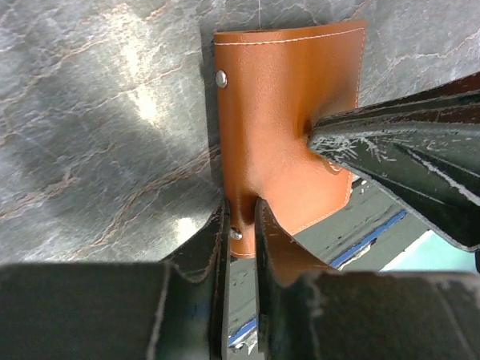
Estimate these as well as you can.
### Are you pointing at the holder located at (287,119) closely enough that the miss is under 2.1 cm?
no

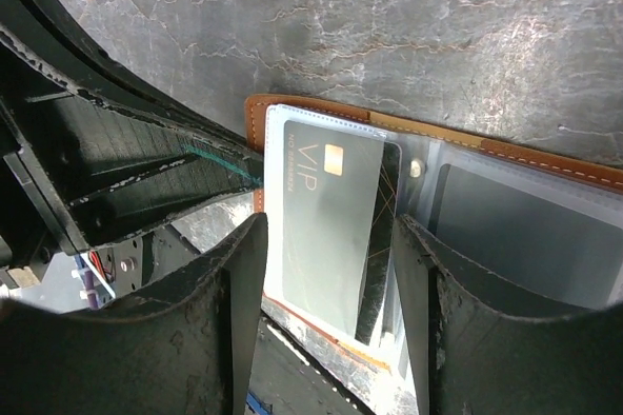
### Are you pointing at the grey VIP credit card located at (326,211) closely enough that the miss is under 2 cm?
yes

